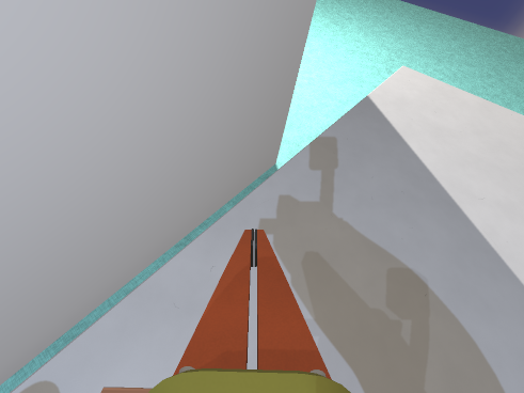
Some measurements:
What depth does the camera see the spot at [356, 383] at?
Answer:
Roughly 22.1 cm
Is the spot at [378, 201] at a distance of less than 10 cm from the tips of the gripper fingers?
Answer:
No
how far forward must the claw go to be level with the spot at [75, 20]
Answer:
Roughly 22.1 cm
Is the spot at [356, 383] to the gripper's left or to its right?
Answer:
Right
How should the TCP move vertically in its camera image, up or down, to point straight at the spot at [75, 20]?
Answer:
Up
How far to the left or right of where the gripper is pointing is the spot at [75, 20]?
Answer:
24.5 cm to the left
